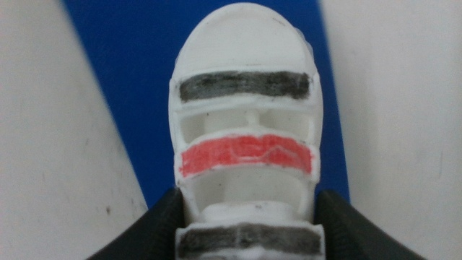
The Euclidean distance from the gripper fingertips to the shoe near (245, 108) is 0.046 meters.
